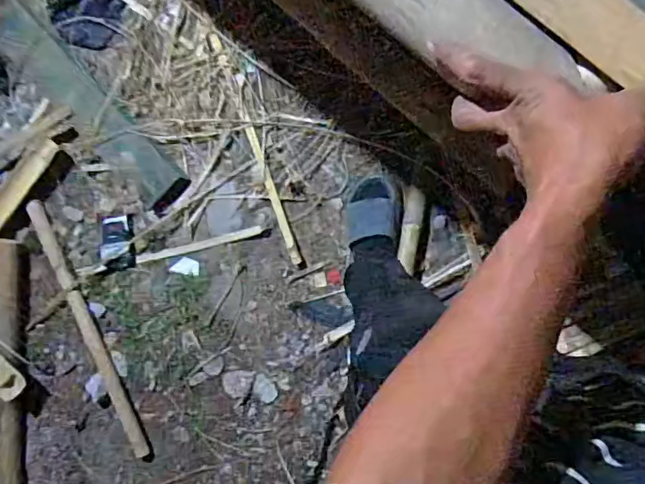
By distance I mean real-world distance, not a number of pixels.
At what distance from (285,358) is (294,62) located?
0.69m

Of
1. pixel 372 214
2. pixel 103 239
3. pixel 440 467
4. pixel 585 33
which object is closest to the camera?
pixel 440 467

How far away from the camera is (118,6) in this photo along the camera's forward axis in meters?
1.36

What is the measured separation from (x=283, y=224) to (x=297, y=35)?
431 millimetres

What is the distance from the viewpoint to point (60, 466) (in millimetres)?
1389

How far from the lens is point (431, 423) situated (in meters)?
0.26

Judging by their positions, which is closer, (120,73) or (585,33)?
(585,33)

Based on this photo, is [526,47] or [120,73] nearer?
[526,47]

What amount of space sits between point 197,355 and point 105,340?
23.4 centimetres

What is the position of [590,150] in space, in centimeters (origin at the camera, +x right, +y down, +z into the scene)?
(15.3, -5.2, 31.4)

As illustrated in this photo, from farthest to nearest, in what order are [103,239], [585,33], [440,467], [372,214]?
[103,239], [372,214], [585,33], [440,467]

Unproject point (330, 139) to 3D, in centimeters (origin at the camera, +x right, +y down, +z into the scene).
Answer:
(1.8, -23.3, 126.4)

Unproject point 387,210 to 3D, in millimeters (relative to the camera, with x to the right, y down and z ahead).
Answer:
(144, -70, 1230)

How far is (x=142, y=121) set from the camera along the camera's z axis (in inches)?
52.77

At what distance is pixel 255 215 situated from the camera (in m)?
1.29

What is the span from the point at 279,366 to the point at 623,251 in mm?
1005

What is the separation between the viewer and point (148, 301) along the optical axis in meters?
1.34

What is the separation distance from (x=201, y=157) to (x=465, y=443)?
1149 millimetres

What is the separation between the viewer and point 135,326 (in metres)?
1.34

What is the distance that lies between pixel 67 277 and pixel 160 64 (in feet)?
1.87

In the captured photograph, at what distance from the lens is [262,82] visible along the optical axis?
50.97 inches

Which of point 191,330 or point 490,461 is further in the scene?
point 191,330

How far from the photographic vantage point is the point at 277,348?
1.30 m
